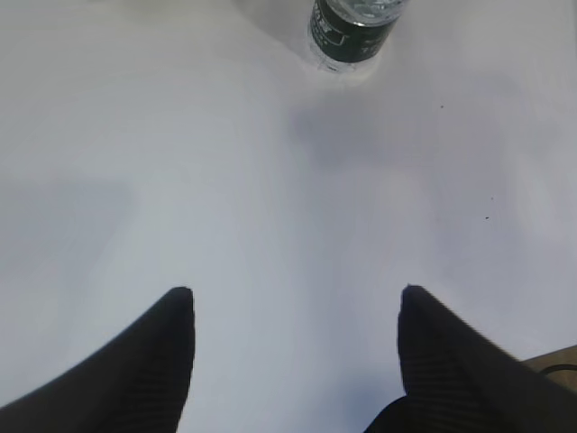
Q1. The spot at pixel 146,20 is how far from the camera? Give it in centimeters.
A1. Approximately 36.0cm.

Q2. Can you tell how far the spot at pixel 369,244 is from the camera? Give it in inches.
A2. Looks like 14.0in.

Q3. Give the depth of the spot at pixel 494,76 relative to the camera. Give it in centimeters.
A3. Roughly 38.6cm from the viewpoint.

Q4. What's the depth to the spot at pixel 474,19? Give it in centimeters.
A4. Its depth is about 39.0cm.

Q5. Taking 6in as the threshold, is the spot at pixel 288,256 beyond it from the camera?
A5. yes

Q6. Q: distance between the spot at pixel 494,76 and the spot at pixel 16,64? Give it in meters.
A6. About 0.389m.

